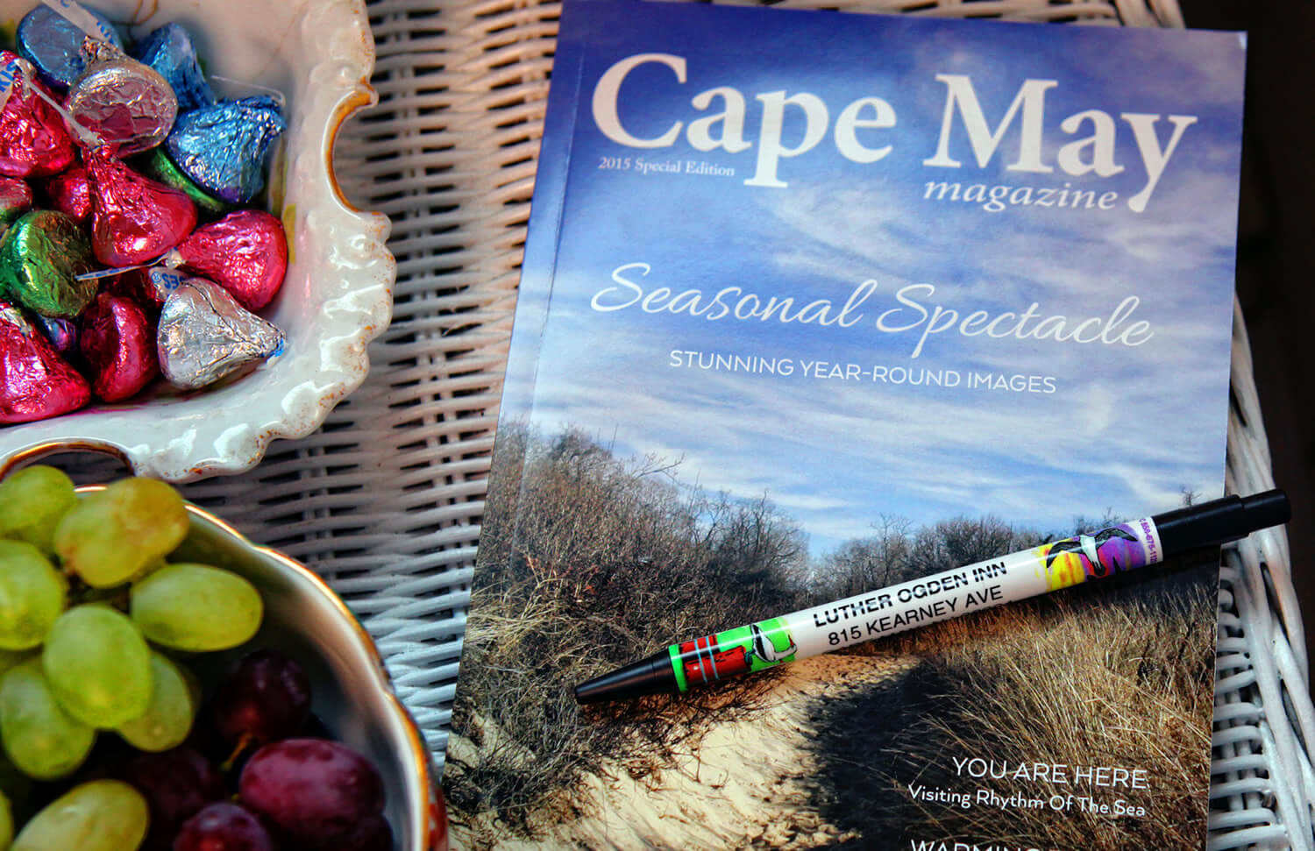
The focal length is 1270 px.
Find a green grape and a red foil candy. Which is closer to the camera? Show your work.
Green grape: at (121, 530), depth ≈ 18.8 cm
Red foil candy: at (133, 213), depth ≈ 24.4 cm
Depths: 18.8 < 24.4
Answer: green grape
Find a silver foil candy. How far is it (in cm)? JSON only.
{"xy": [209, 334], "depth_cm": 23.7}
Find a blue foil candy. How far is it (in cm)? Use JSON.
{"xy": [226, 145], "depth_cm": 24.8}
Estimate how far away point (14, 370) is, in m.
0.24
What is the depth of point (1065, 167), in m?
0.27
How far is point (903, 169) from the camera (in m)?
0.27
